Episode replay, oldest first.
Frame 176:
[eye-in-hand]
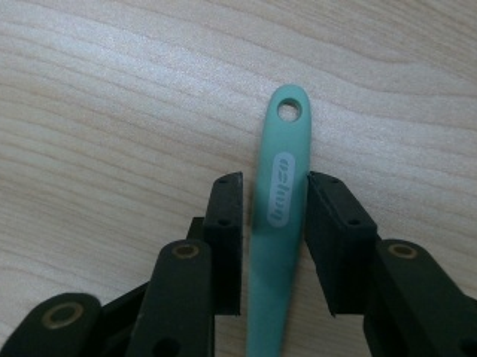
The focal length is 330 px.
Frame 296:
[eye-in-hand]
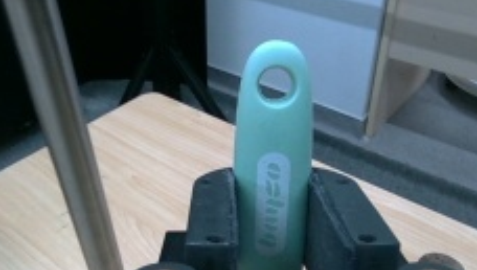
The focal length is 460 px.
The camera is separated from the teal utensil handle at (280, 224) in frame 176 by 0.09 m.
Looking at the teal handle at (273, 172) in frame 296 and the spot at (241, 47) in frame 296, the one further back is the spot at (241, 47) in frame 296.
